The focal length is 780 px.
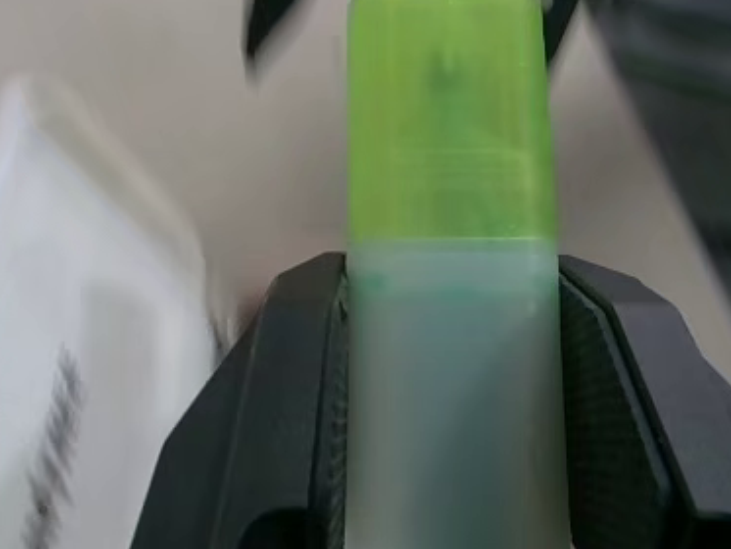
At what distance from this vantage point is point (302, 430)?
0.064 meters

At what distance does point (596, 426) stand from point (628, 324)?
1.0 cm

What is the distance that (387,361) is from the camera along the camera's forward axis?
0.283 ft

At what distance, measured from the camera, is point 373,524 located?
0.084 meters

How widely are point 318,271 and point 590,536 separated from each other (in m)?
0.040

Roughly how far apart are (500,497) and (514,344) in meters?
0.016

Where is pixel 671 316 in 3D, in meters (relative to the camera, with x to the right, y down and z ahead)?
(0.030, 0.004, 0.074)

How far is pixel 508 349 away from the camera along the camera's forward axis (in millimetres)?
84

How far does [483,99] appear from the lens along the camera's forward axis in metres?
0.092

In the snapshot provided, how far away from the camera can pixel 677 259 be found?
0.999ft

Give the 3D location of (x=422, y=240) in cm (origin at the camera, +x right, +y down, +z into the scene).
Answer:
(0.7, -0.4, 8.8)

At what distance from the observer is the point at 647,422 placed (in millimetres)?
64

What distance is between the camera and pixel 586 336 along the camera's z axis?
0.256ft

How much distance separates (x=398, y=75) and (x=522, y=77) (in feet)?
0.049

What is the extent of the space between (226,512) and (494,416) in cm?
3.4

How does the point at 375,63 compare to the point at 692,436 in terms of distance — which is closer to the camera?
the point at 692,436

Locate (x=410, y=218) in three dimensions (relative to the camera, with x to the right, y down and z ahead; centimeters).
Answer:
(0.5, -0.6, 8.9)

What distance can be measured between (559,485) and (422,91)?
0.047 meters

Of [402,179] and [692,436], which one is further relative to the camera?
[402,179]

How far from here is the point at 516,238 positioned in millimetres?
87
